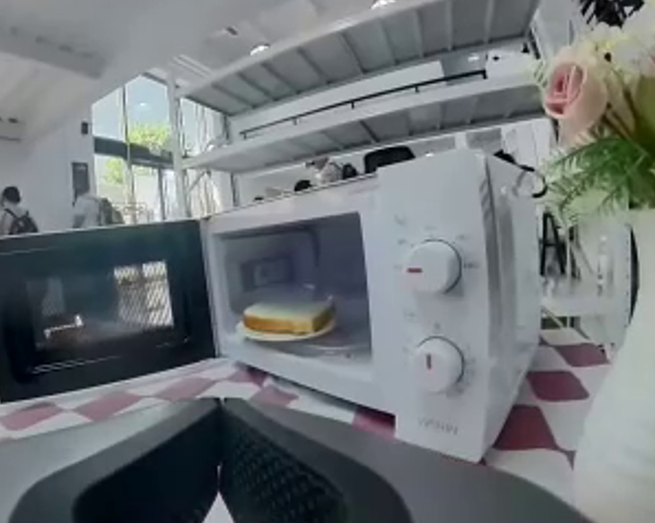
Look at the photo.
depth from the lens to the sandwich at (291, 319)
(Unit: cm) 47.4 centimeters
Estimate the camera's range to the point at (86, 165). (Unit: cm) 394.0 centimeters
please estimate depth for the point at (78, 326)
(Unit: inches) 15.0 inches
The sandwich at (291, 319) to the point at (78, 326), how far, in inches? 12.3 inches
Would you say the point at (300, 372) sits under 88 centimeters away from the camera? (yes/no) yes
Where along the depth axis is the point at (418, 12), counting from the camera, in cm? 124.8 centimeters
